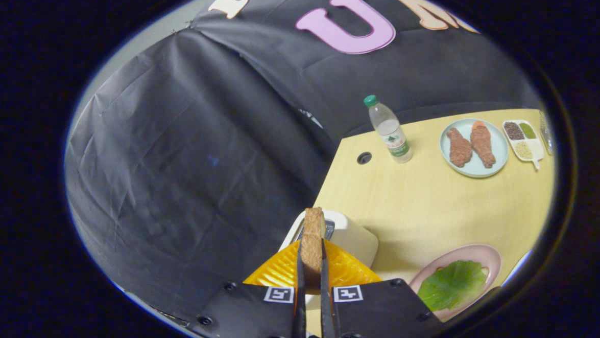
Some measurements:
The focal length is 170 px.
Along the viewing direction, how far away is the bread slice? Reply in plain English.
Estimated at 11.5 centimeters.

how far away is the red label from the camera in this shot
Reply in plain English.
I don't see any red label in this image.

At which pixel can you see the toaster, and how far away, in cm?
<348, 237>, 22.2 centimeters

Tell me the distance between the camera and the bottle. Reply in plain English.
It's about 35.0 centimeters away.

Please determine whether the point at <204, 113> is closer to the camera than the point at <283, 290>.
no

